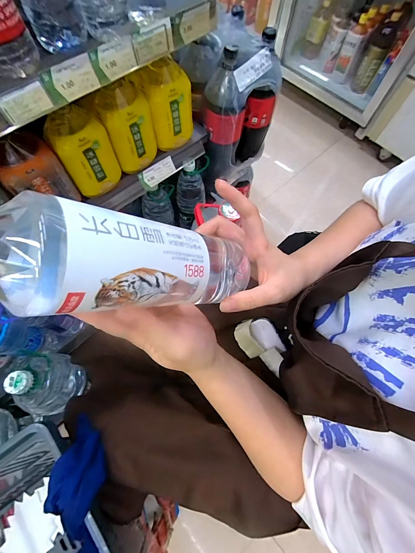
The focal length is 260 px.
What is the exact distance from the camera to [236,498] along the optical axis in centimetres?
32.2

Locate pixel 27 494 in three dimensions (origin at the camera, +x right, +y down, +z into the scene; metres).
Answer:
(-0.361, 0.438, 0.519)

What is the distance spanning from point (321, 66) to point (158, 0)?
1.275 m

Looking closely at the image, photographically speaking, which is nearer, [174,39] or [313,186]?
[174,39]

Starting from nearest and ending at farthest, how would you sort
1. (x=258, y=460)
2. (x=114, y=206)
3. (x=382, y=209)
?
(x=258, y=460), (x=382, y=209), (x=114, y=206)

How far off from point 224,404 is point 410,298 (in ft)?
0.618

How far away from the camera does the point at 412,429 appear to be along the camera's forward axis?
0.569ft

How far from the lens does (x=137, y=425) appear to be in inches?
14.60

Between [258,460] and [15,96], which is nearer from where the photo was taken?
[258,460]

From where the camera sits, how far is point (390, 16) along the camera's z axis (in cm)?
109.5

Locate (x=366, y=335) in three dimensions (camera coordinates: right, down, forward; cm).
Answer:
(14.5, 5.4, 23.7)

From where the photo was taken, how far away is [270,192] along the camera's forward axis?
1.230 m

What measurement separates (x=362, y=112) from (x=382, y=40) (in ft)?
0.830

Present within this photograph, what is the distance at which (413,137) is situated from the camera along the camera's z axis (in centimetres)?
107.5

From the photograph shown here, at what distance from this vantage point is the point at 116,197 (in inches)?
22.91

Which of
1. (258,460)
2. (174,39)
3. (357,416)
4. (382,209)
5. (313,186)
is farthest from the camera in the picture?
(313,186)

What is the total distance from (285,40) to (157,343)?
1.859 meters

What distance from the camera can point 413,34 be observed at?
939 millimetres

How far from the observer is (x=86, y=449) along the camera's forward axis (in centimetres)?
35.3

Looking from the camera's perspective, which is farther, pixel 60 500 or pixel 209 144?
pixel 209 144

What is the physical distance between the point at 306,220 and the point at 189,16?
969 mm

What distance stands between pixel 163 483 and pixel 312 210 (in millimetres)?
1188

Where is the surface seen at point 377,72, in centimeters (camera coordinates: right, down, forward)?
(74.3, -89.2, 113.3)
